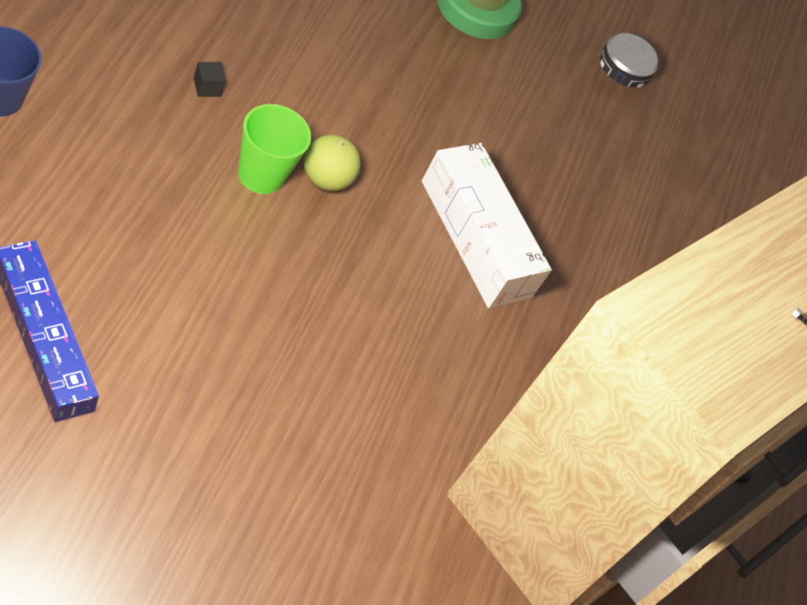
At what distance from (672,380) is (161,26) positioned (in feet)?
3.08

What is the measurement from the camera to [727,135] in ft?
6.96

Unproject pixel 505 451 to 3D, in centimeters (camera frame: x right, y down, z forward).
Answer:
(10.9, 16.0, 150.4)

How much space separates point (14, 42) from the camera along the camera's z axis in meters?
1.71

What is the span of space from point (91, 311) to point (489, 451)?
1.588 ft

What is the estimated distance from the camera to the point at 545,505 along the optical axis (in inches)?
58.61

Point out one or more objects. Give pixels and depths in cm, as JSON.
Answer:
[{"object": "cube", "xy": [210, 79], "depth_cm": 181.5}, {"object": "box", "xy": [46, 332], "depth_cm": 153.6}]

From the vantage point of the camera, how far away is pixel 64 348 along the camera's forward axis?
5.026 ft

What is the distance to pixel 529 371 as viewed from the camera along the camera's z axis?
1762mm

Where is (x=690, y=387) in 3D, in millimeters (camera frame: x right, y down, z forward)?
(262, 77, 1281)

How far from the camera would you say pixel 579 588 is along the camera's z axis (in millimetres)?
1504

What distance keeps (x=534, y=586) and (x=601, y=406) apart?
307 mm

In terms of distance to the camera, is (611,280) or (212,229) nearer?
(212,229)

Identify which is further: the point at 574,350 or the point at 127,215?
the point at 127,215

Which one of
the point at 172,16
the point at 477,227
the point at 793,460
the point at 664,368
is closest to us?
the point at 664,368

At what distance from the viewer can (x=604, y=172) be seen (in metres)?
2.00

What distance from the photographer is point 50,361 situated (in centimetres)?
151.8

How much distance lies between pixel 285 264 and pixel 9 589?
1.738ft
